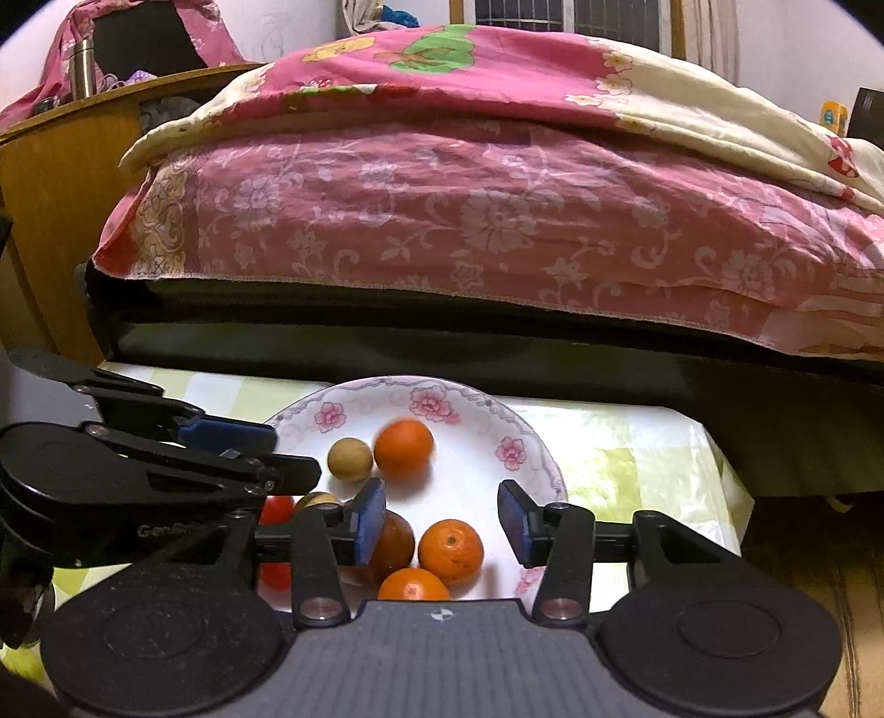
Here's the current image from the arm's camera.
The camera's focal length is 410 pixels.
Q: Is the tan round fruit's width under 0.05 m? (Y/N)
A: Y.
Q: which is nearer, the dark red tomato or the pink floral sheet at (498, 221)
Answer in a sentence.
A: Between the dark red tomato and the pink floral sheet, the one that comes first in depth is the dark red tomato.
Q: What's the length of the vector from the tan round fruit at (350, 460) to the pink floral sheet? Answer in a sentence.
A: The pink floral sheet lies at a distance from the tan round fruit of about 0.157 m.
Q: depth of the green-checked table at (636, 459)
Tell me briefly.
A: The green-checked table is at a depth of 0.225 m.
